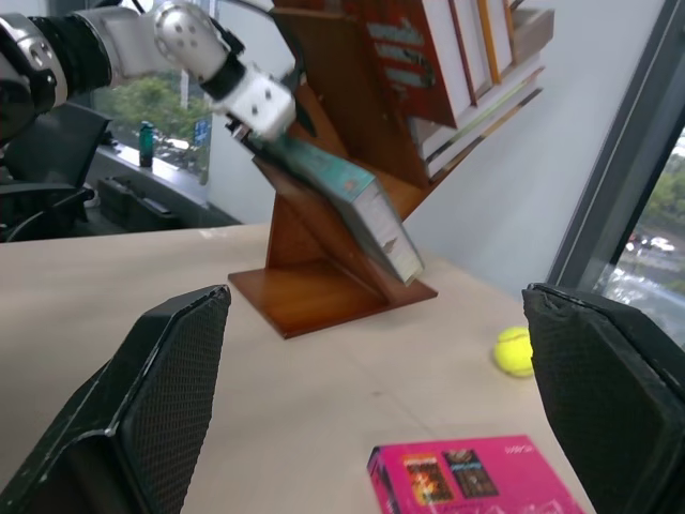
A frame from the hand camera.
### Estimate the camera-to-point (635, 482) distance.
6.3 cm.

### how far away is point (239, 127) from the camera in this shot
42.1 cm.

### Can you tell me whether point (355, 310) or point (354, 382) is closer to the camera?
Point (354, 382).

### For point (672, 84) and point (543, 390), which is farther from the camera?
Point (672, 84).

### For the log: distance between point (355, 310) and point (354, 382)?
12.8 cm.

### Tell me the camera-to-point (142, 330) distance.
7.3 cm.

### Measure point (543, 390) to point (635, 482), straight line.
2.8 cm.

